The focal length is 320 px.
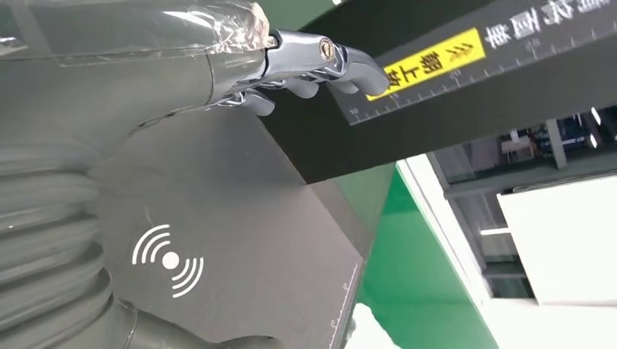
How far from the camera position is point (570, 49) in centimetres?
18.3

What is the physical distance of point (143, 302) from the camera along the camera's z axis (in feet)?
0.654

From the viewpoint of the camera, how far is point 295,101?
287 mm

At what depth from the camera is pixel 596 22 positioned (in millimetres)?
171

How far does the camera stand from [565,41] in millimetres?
182
